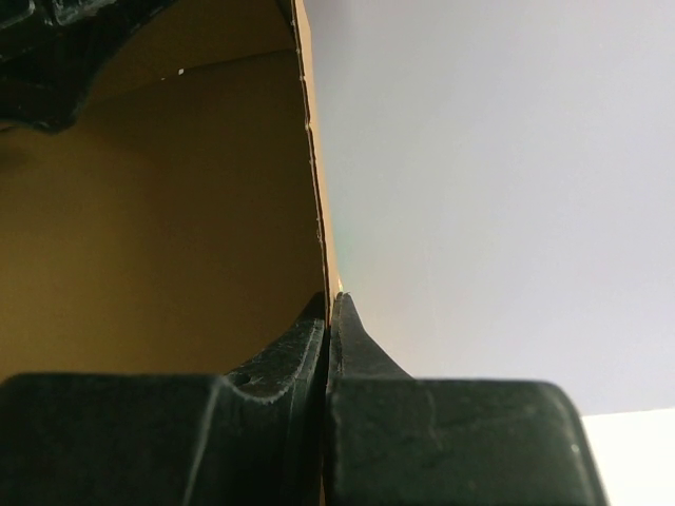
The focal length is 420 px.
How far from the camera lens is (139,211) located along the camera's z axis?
0.20 metres

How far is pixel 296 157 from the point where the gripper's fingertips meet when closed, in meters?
0.07

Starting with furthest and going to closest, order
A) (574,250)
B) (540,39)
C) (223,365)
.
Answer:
(574,250), (540,39), (223,365)

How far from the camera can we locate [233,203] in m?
0.19

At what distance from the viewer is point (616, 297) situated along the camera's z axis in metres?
0.66

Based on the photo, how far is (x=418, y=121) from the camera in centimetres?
60.1

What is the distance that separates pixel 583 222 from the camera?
0.62 metres

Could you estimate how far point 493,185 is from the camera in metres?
0.62

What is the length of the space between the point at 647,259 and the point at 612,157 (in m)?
0.17

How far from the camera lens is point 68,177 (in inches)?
8.10

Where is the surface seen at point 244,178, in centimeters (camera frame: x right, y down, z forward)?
(-4.7, -3.3, 19.2)

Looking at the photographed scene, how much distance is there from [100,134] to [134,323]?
0.09 meters

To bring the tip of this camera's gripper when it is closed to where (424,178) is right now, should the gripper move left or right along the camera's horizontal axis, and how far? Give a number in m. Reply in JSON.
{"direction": "right", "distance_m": 0.126}

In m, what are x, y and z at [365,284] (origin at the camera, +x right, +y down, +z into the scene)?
(0.034, 0.057, 0.710)

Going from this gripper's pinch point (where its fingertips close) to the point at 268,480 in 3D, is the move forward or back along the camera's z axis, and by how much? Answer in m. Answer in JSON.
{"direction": "back", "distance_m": 0.095}

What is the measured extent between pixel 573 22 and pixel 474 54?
0.13 meters

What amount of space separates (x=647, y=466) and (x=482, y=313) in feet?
1.12

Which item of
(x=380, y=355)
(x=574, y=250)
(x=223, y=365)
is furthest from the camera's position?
(x=574, y=250)

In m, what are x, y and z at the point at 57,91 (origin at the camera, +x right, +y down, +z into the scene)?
(-0.104, -0.058, 0.149)

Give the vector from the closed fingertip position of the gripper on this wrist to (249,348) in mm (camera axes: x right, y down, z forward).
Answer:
(-38, 26, 40)

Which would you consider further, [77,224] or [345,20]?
[345,20]

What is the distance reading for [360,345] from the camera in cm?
9.5

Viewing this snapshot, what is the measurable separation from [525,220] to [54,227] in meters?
0.61

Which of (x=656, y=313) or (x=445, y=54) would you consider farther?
(x=656, y=313)

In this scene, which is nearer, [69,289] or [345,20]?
[69,289]

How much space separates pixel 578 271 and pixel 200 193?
638 mm

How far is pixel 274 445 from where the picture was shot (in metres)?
0.05
